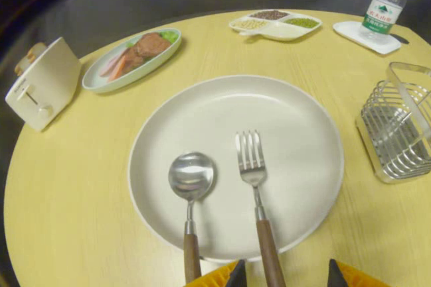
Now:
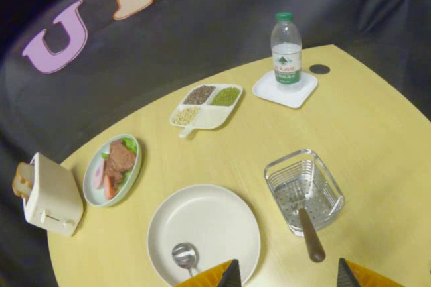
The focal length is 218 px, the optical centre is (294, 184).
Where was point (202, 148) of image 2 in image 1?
[260, 52]
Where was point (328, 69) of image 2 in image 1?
[407, 42]
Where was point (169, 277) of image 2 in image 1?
[149, 207]
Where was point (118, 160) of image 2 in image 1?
[147, 45]
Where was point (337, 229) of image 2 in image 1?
[421, 186]
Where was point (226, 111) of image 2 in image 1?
[300, 30]
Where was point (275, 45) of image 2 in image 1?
out of view
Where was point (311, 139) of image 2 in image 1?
hidden
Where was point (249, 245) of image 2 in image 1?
[309, 175]
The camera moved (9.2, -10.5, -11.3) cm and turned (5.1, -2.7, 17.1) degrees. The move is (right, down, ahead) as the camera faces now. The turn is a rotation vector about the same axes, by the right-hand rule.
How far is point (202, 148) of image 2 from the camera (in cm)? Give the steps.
Same point in image 1: (260, 52)
Lens distortion: too large to triangulate
Estimated depth ~ 42.5 cm
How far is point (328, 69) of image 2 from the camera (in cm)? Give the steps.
Same point in image 1: (407, 42)
Lens distortion: too large to triangulate
Estimated depth ~ 56.2 cm
